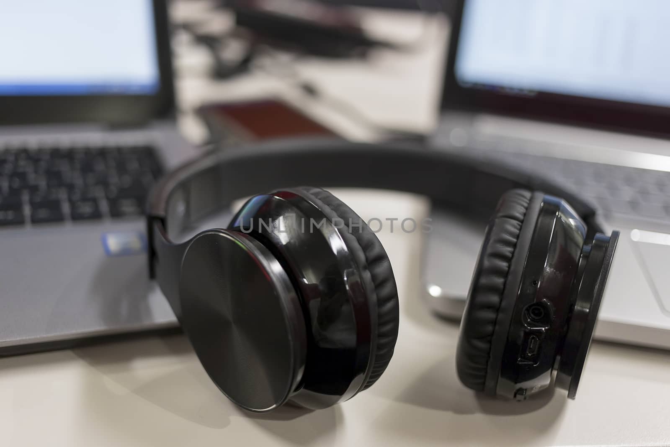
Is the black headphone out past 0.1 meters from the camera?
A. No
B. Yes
B
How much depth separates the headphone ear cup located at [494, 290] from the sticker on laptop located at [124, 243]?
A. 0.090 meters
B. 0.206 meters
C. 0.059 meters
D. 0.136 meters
A
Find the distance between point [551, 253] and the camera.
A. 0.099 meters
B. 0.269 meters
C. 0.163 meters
B
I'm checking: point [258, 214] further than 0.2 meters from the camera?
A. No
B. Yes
B
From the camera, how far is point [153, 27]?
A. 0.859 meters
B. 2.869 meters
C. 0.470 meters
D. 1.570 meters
C
